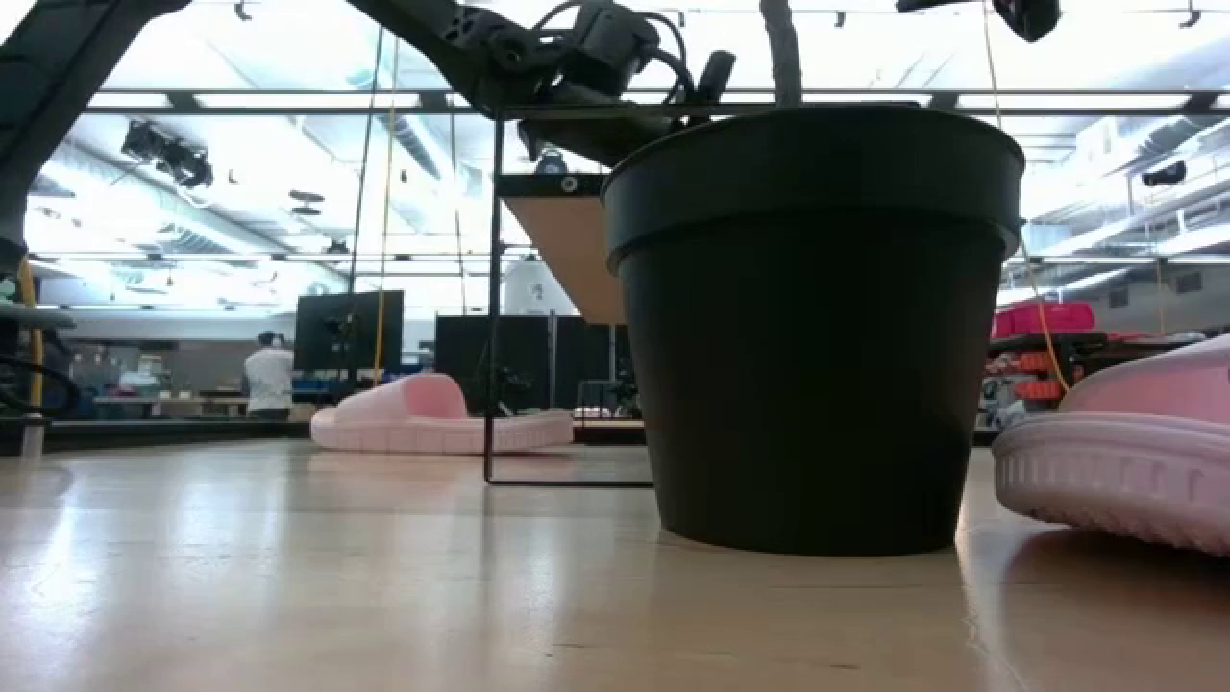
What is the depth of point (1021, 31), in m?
0.507
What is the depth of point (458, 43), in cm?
48.3
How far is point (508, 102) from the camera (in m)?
0.512
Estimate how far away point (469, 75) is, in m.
0.501
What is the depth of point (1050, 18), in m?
0.485
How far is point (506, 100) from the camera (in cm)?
50.9
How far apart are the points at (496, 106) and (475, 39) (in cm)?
5.3
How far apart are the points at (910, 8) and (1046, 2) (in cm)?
9.7
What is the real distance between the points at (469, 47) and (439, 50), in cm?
3.1
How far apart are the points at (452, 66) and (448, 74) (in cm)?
1.5
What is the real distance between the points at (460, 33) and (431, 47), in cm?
3.0
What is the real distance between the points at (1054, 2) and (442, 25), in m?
0.471
